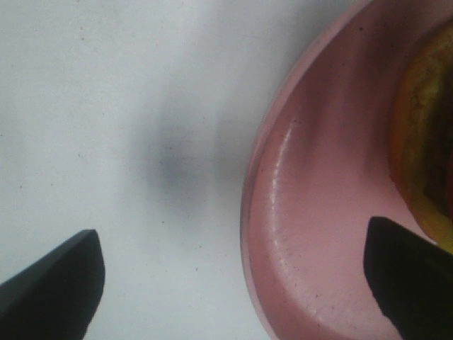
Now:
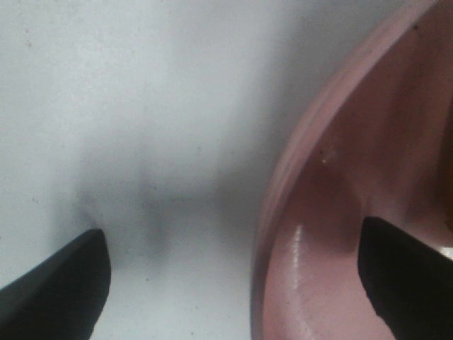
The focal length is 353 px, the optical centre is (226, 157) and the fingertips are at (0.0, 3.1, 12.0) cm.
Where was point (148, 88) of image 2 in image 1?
[167, 72]
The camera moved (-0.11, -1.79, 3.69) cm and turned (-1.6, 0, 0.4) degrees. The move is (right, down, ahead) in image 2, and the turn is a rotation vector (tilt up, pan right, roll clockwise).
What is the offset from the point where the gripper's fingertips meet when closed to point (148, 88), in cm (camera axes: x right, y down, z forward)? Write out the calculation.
In image 1: (167, 72)
Lens distortion: small
With the camera's turn undone = (167, 72) rotated by (1.6, 0, -0.4) degrees = (166, 62)
Disparity in y = 62 − 88 = -26 px
Pixels from centre = 62 − 157 = -95 px
Depth = (focal length × move down − pixels from centre × move ahead) ÷ disparity = (353 × (-1.79) − (-95) × 3.69) ÷ (-26) = (-631.87 − (-350.55)) ÷ (-26) = -281.32 ÷ (-26) = 10.8 cm
Right of the camera = (x − centre x) × depth ÷ focal length = (148 − 226) × 10.8 ÷ 353 = -2.4 cm
Down from the camera = (y − centre y) × depth ÷ focal length = (88 − 157) × 10.8 ÷ 353 = -2.1 cm
From the fingertips = (right, down, depth) − fingertips = (-2.4, -2.1, 10.8) − (0.0, 3.1, 12.0) = (-2.4, -5.2, -1.2) cm
If I closed now, would that point be between the fingertips? no
